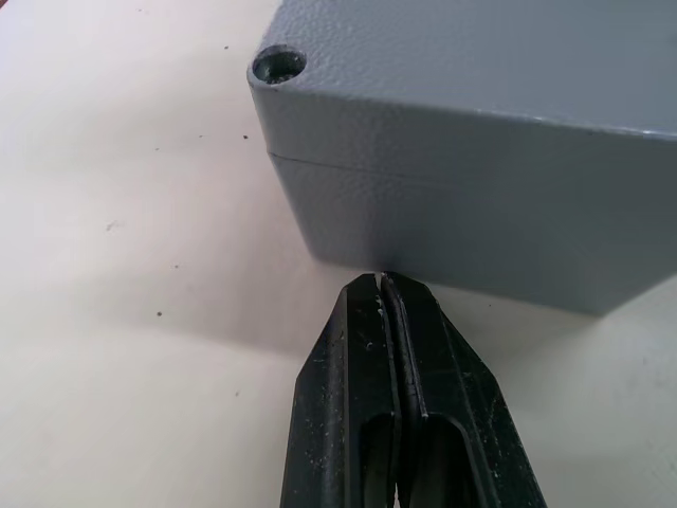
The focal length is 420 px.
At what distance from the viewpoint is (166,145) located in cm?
12.9

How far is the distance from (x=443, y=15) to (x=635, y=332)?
0.08 m

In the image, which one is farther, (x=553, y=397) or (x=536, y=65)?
(x=553, y=397)

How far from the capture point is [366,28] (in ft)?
0.20

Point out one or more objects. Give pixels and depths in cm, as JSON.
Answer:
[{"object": "lid", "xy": [465, 64], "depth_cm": 5.5}]

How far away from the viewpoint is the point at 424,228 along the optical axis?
73mm

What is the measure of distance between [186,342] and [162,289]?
17mm

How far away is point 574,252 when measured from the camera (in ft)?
0.23

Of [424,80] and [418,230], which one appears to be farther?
[418,230]

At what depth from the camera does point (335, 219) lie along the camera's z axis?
80 millimetres

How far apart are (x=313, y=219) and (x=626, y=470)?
7.9cm

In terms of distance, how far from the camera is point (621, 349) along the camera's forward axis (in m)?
0.09

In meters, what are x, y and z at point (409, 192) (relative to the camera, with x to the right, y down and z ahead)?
(0.012, -0.009, 0.066)

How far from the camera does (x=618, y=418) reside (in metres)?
0.09

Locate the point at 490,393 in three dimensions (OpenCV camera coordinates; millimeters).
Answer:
(23, 21, 61)

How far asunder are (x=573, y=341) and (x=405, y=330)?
48 mm

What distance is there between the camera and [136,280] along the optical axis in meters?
0.11
